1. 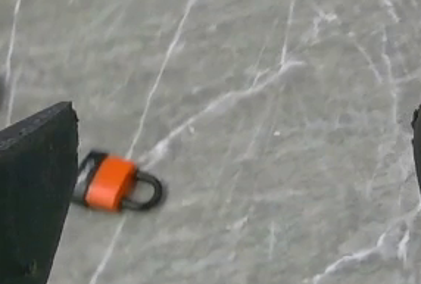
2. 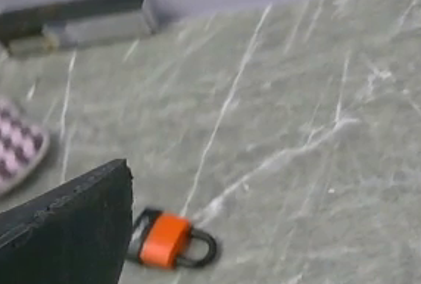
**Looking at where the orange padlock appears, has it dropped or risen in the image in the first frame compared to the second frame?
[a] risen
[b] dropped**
[a] risen

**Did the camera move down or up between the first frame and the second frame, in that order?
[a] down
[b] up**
[b] up

